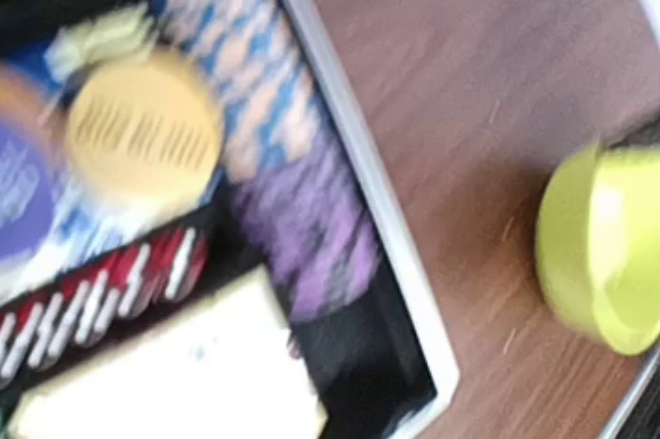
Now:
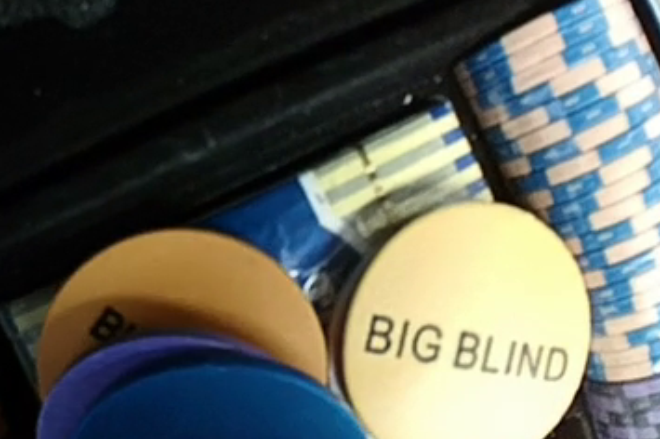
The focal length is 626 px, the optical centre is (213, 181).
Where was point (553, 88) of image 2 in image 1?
[190, 2]
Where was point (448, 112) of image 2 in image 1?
[140, 15]
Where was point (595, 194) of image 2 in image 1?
[214, 59]
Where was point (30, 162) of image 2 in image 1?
out of view
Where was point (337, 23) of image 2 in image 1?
out of view
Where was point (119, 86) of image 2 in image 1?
out of view
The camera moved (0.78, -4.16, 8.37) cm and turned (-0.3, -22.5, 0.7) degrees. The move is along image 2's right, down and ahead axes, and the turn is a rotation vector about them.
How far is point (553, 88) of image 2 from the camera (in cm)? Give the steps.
Same point in image 1: (190, 2)
Lens distortion: too large to triangulate
Depth ≈ 9.5 cm
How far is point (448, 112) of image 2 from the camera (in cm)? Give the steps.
Same point in image 1: (140, 15)
Lens distortion: too large to triangulate
Depth ≈ 10.9 cm
